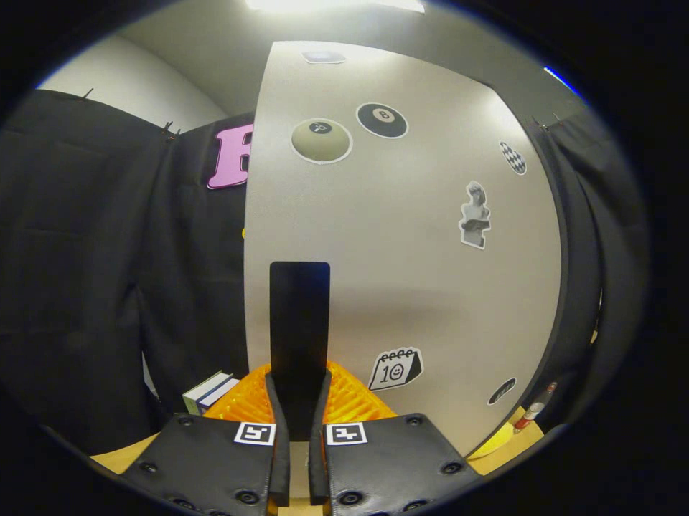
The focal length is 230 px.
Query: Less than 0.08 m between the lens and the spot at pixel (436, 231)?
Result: no
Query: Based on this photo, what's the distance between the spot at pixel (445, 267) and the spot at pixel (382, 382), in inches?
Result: approx. 4.6 in
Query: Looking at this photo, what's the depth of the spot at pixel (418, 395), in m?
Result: approx. 0.171 m
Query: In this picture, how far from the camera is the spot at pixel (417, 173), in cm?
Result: approx. 18.4 cm
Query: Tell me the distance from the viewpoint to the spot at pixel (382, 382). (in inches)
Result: approx. 6.5 in
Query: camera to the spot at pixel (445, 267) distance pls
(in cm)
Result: approx. 18.2 cm
